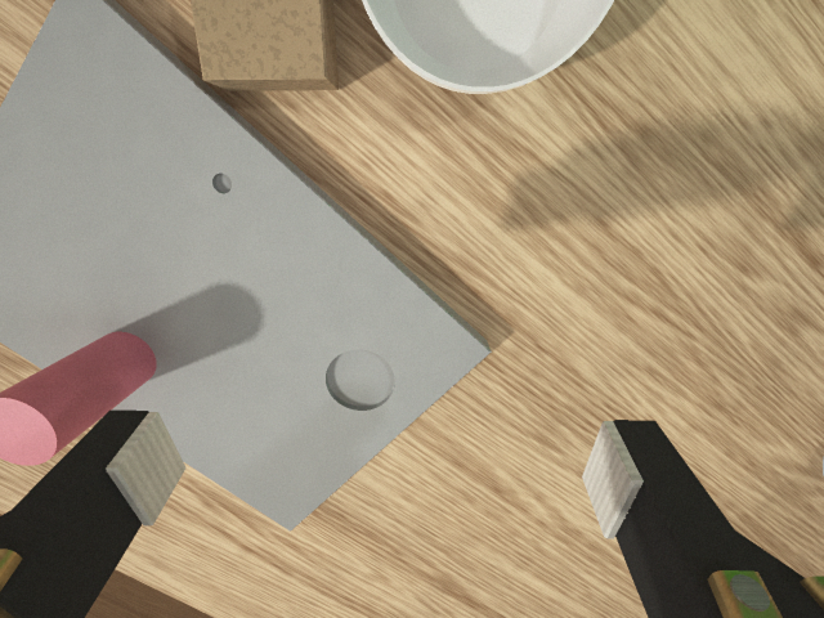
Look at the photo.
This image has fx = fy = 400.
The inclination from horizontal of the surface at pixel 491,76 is 54°.
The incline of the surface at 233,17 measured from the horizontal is 0°.
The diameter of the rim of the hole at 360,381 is 3 centimetres.
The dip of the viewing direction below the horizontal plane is 70°.
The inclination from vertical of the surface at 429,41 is 90°.
